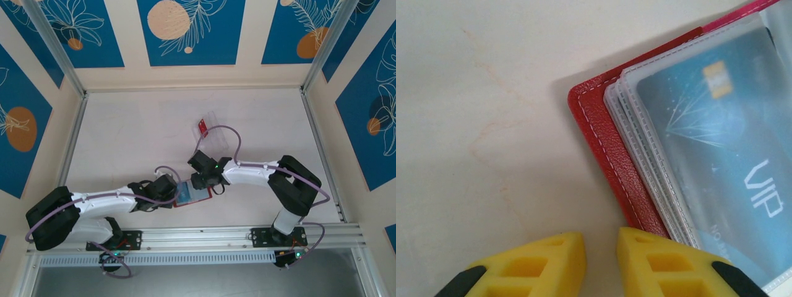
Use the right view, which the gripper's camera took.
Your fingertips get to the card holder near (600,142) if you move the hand 0.0 centimetres to the right, 3.8 centimetres up and 0.6 centimetres forward.
